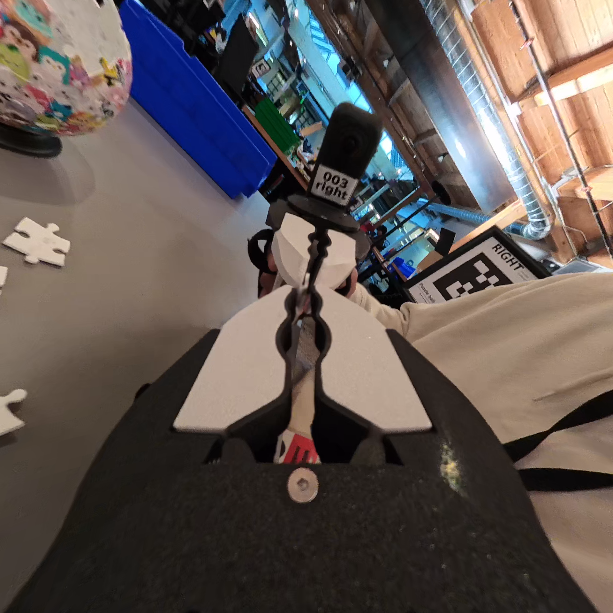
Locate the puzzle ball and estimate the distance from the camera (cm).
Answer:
[56,63], 15.6 cm

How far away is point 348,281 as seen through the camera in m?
0.228

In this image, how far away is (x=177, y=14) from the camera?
2.348 meters

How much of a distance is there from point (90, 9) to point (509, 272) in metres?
0.843

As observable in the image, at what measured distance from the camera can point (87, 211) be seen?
21.6cm

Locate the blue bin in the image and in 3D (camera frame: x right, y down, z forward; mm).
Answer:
[199,99], at (-175, -337, 419)

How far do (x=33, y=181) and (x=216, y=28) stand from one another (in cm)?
470.1

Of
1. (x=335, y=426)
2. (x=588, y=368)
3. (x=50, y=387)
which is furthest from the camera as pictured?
(x=588, y=368)

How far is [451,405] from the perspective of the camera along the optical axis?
0.223ft

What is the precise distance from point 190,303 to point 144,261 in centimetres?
5.4

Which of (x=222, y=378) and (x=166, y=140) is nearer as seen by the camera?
(x=222, y=378)

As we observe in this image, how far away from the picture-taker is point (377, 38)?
4874 millimetres

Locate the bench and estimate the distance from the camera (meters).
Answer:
[139, 298], 0.205 meters

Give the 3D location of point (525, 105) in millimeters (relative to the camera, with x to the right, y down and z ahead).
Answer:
(2558, -2346, 2997)

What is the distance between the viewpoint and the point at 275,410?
6.8 cm

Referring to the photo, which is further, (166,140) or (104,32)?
(166,140)

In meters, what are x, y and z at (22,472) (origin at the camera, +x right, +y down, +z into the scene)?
(-0.119, 0.070, 0.108)

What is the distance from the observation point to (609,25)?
2.251 m

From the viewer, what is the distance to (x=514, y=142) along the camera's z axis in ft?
10.063

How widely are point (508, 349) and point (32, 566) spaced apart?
416 millimetres
